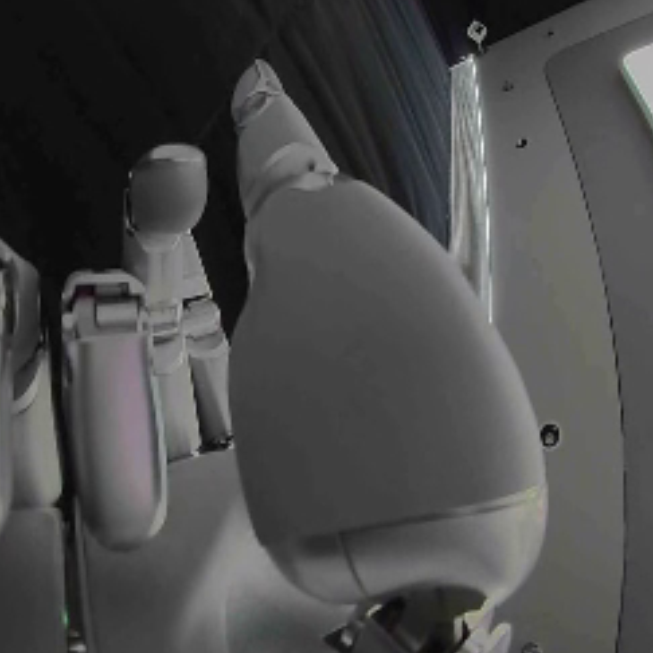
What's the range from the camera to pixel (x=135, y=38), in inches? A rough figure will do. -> Approx. 18 inches.
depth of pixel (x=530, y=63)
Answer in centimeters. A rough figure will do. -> Approx. 216 centimeters.
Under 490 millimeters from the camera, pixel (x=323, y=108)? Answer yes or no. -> No.
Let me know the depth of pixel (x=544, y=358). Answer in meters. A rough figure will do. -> Approx. 1.34 meters.
